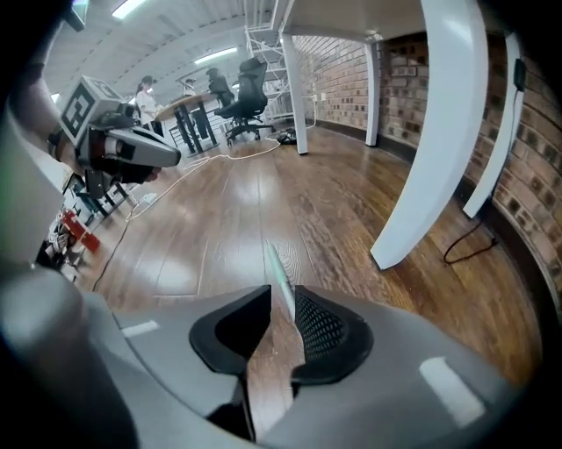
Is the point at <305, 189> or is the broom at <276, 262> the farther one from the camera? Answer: the point at <305, 189>
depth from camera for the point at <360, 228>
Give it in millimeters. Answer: 316 mm
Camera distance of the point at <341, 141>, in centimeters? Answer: 88.4 cm
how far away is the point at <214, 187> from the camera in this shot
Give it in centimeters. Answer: 62.3 cm
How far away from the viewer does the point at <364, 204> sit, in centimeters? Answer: 37.3 cm
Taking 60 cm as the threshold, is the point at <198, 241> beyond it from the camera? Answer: no
